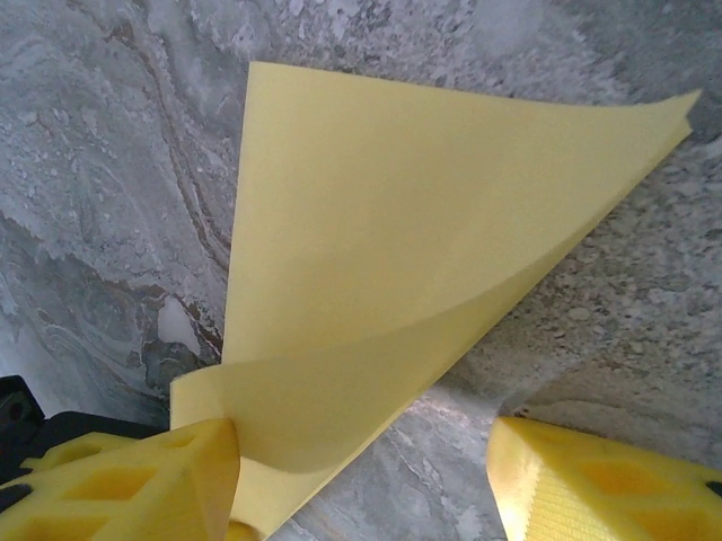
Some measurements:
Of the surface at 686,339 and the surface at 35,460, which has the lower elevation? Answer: The surface at 686,339.
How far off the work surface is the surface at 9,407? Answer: 3.2 centimeters.
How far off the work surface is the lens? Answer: 8.5 centimeters.
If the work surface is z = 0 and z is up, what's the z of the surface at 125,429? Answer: 1.9 centimeters.
